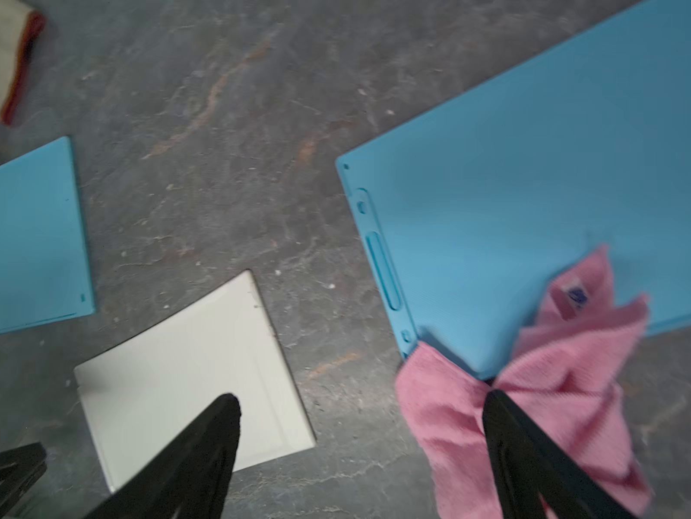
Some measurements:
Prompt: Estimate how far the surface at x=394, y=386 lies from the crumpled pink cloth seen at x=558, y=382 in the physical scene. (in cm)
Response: roughly 11.3 cm

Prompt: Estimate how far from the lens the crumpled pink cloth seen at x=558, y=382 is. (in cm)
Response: roughly 17.9 cm

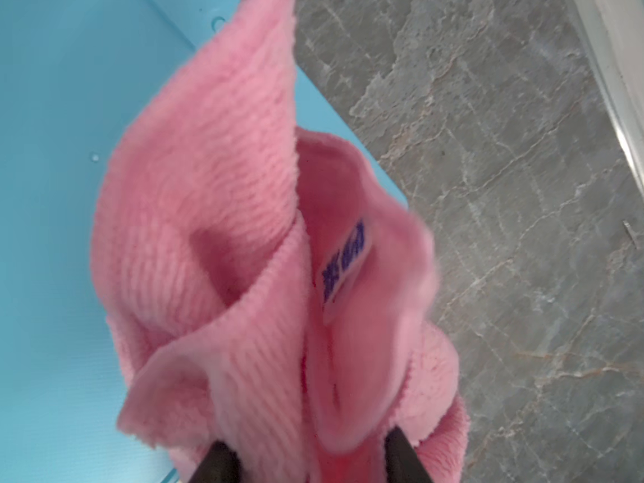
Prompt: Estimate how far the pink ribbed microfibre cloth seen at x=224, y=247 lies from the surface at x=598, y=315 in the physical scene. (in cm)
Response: roughly 20.0 cm

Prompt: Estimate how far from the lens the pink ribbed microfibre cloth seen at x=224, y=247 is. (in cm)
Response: roughly 7.3 cm

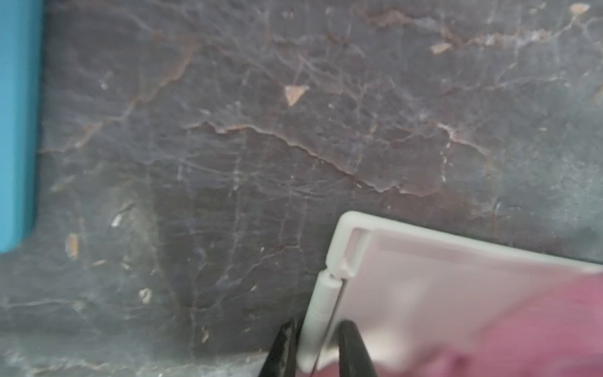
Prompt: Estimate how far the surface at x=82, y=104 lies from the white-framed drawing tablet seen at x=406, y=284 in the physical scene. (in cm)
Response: roughly 10.5 cm

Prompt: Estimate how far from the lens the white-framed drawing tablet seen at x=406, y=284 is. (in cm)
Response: roughly 9.6 cm

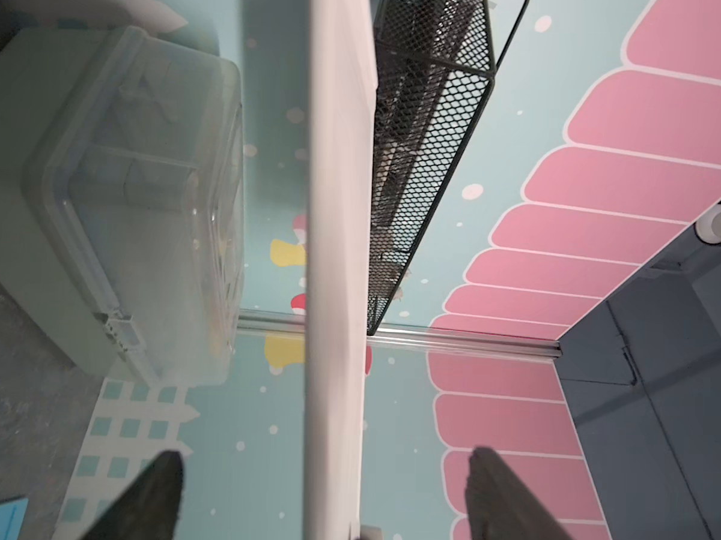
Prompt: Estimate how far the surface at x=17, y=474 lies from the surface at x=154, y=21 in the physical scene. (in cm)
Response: roughly 49.4 cm

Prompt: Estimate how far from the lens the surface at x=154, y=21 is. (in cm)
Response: roughly 39.0 cm

